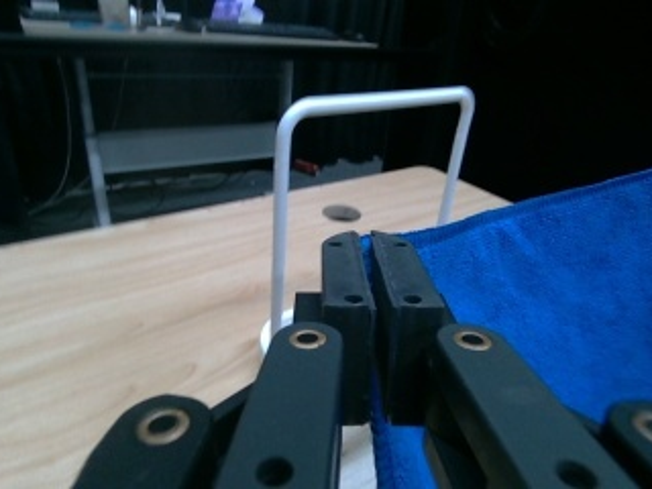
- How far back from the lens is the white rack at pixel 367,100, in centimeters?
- roughly 24.9cm
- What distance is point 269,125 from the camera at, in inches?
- roughly 72.5in
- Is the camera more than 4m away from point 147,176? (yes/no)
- no
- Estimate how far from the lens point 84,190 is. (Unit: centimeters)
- roughly 185.1cm
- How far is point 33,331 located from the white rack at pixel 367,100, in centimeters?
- roughly 29.5cm
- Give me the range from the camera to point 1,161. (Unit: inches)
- roughly 49.6in
